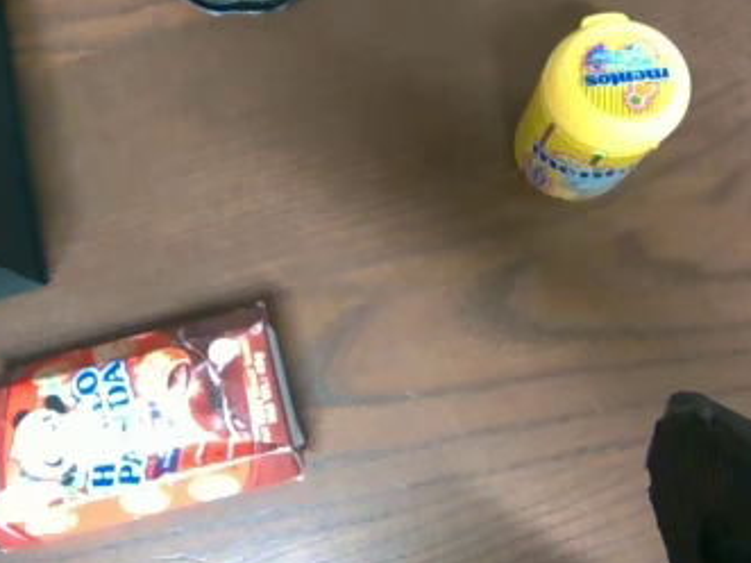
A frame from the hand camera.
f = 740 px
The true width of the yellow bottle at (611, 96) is 5.4 centimeters.
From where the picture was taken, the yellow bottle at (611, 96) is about 29.0 centimeters away.
